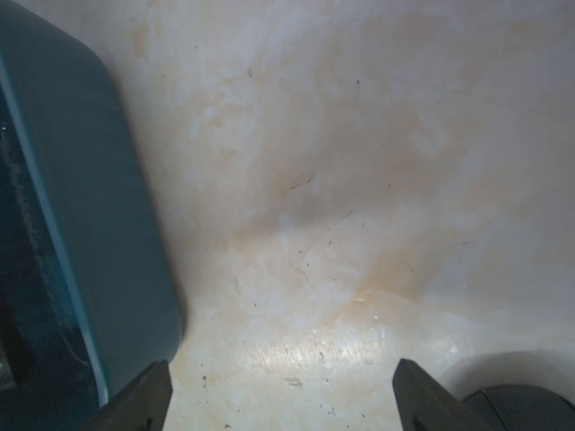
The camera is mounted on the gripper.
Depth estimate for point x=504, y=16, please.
Roughly 9.8 cm.
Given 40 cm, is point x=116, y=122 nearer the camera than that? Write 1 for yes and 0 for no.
1
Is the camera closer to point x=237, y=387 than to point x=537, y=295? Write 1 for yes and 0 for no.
0
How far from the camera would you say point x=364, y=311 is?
Roughly 12.6 cm.
